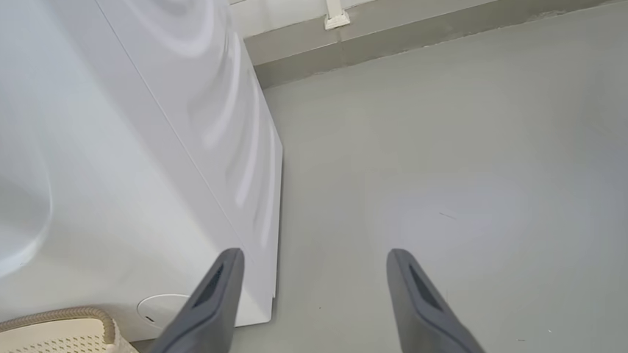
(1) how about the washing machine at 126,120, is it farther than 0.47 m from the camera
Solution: Nope
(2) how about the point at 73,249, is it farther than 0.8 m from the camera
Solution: Nope
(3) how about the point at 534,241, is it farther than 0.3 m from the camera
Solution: Yep
